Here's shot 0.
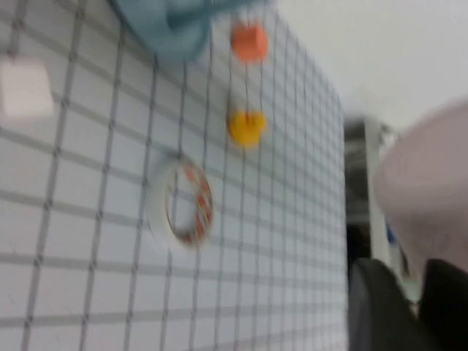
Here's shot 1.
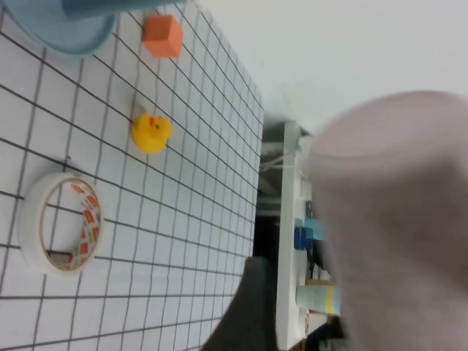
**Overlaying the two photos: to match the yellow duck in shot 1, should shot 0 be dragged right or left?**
left

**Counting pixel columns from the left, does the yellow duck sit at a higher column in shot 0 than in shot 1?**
yes

